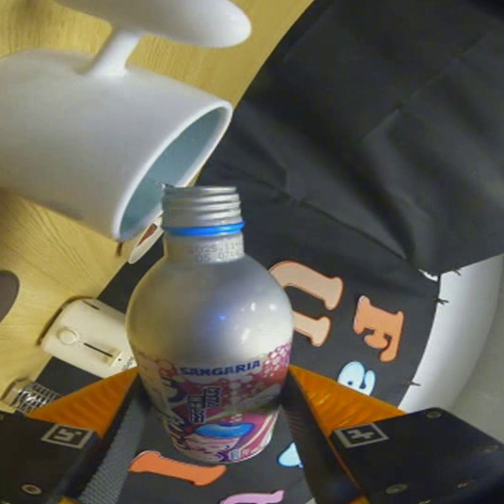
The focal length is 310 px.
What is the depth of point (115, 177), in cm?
7.7
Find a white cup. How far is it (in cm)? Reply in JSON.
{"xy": [71, 127], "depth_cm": 7.2}
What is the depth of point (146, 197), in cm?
13.3
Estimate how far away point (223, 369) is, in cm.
9.7
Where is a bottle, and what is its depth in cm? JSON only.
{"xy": [210, 306], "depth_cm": 9.7}
